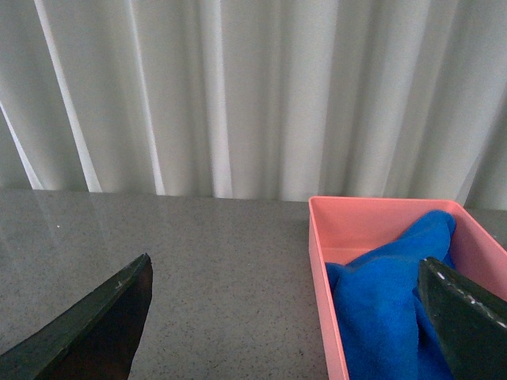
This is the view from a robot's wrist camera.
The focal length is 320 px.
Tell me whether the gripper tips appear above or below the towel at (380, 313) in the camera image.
above

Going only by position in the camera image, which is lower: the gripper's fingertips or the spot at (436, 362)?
the spot at (436, 362)

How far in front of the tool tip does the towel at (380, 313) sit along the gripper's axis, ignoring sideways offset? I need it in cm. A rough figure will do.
16

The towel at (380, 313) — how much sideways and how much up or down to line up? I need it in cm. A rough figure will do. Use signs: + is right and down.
+13, +22

